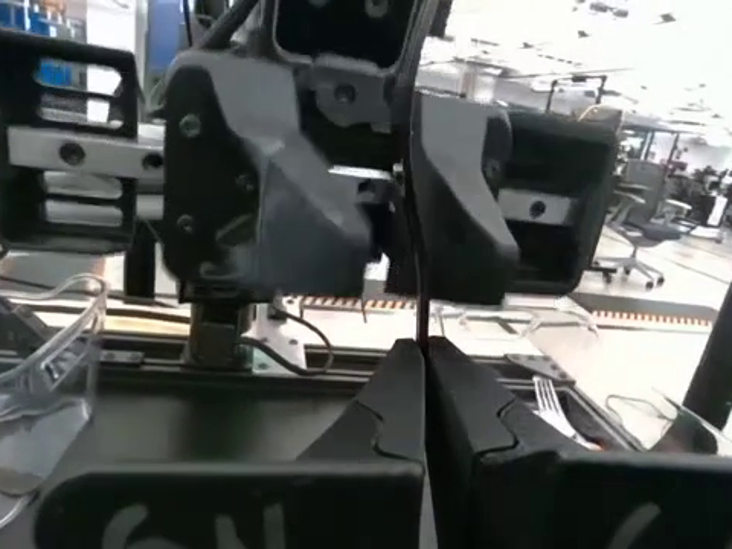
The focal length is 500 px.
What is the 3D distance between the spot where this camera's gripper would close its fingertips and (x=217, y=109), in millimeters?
80

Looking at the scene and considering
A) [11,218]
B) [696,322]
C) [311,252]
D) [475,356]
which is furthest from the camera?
[696,322]

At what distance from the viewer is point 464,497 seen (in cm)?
7.1

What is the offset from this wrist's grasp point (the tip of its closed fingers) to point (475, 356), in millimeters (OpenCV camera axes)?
(113, 73, 449)

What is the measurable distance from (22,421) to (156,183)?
30.5 cm

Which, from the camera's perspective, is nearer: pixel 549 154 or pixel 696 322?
pixel 549 154

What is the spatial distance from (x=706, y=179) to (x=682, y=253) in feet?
2.515

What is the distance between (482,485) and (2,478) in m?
0.362

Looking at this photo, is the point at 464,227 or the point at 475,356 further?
the point at 475,356

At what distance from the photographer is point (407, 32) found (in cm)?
16.1

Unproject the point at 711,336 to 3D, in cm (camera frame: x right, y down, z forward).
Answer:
(121.1, 21.7, 171.8)

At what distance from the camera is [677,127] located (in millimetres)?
4487

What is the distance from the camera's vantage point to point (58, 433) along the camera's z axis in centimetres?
35.6

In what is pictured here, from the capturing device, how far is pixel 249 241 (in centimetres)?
13.8

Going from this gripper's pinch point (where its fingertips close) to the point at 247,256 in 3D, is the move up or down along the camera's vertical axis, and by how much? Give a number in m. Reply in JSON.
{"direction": "up", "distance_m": 0.024}

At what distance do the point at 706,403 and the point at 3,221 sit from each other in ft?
6.915

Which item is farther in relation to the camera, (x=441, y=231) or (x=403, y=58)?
(x=403, y=58)

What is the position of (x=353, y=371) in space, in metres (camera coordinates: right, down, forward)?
(-0.013, 0.095, 0.487)

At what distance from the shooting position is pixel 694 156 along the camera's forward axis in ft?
14.968

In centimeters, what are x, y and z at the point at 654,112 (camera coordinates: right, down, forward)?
(262.9, -147.7, 446.5)

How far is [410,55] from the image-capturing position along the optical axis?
0.536 feet

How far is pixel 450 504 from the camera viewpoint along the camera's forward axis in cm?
7.8

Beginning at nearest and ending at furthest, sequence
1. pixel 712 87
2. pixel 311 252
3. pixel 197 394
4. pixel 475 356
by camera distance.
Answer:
pixel 311 252 → pixel 197 394 → pixel 475 356 → pixel 712 87

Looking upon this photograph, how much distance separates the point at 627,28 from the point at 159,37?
4347 mm

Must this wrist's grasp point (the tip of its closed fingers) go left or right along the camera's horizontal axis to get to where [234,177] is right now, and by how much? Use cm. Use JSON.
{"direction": "left", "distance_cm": 4.6}

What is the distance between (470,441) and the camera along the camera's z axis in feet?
0.222
